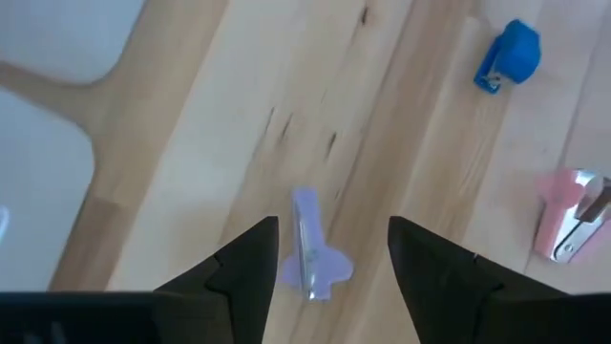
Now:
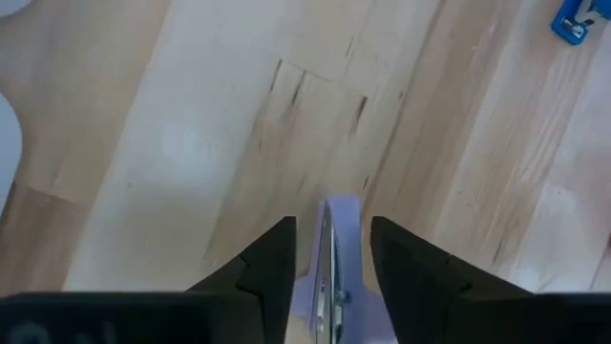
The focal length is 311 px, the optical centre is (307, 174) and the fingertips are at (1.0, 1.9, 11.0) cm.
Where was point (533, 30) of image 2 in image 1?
[460, 83]
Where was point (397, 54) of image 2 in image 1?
[359, 102]
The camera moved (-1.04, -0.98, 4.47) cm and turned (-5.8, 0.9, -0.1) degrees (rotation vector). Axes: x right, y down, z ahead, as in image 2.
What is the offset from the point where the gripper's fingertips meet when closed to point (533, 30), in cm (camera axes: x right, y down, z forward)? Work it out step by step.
Match in image 1: (460, 83)
Lens distortion: small
Without the rotation = (460, 83) rotated by (5.8, -0.9, 0.1) degrees = (459, 49)
Shift in x = 459 - 533 = -74 px
Pixels from centre = 459 - 307 = 152 px
Depth = (focal length × move right - pixels from centre × move ahead) / shift = (311 × (-1.04) - 152 × 4.47) / (-74) = (-323.44 - 679.44) / (-74) = -1002.88 / (-74) = 13.6 cm
Right of the camera ≈ 10.1 cm
Down from the camera ≈ -6.4 cm
Offset = (right, down, depth) - fingertips = (10.1, -6.4, 13.6) - (1.0, 1.9, 11.0) = (9.1, -8.3, 2.6) cm
Between the fingers? no
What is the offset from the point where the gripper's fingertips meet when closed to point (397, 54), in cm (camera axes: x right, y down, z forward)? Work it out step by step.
Match in image 1: (359, 102)
Lens distortion: small
Without the rotation = (359, 102) rotated by (5.8, -0.9, 0.1) degrees = (356, 68)
Shift in x = 356 - 397 = -41 px
Pixels from centre = 356 - 307 = 49 px
Depth = (focal length × move right - pixels from centre × move ahead) / shift = (311 × (-1.04) - 49 × 4.47) / (-41) = (-323.44 - 219.03) / (-41) = -542.47 / (-41) = 13.2 cm
Right of the camera = (x - centre x) × depth / focal length = (397 - 307) × 13.2 / 311 = 3.8 cm
Down from the camera = (y - centre y) × depth / focal length = (54 - 174) × 13.2 / 311 = -5.1 cm
Offset = (right, down, depth) - fingertips = (3.8, -5.1, 13.2) - (1.0, 1.9, 11.0) = (2.8, -7.0, 2.2) cm
Between the fingers? no
